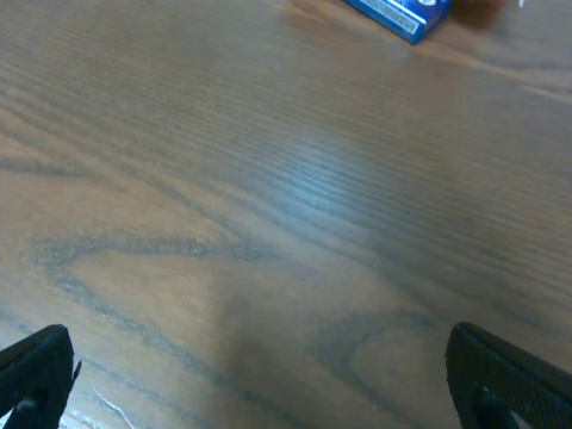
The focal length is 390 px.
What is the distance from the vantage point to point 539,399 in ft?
0.218

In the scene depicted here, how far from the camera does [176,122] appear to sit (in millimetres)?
221

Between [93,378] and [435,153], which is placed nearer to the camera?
[93,378]

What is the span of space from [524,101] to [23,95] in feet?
1.039

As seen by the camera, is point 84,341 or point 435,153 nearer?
point 84,341

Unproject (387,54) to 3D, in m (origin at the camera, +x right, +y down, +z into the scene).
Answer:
(0.069, -0.110, 0.270)

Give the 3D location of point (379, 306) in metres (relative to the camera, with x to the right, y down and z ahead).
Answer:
(0.044, 0.044, 0.190)

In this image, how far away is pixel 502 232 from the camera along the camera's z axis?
0.218 m

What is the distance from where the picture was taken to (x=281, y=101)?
9.40 inches

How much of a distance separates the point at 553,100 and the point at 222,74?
22.0 centimetres

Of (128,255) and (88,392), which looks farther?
(128,255)

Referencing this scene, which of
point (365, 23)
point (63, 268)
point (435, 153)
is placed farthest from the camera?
point (365, 23)

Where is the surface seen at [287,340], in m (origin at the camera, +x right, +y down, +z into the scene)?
(0.000, 0.057, 0.176)

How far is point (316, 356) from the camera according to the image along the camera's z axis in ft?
0.575

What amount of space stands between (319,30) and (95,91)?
15.6 cm

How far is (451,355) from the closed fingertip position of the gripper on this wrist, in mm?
47

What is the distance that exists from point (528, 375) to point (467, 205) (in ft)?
0.544

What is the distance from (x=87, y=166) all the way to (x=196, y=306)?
98mm

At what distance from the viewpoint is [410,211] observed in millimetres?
216

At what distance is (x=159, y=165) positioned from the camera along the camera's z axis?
0.207 metres

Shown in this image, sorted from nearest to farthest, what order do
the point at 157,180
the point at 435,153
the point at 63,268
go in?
the point at 63,268
the point at 157,180
the point at 435,153

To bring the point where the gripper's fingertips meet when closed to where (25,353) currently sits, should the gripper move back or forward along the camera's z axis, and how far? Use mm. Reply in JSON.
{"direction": "back", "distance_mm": 19}

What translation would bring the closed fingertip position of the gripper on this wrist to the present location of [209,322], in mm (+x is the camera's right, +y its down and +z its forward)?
(-27, 15, 80)

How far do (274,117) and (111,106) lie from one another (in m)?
0.097

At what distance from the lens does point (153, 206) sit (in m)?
0.196

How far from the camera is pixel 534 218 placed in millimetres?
225

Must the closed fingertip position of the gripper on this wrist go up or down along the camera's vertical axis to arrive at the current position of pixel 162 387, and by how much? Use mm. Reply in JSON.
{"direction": "down", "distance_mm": 39}
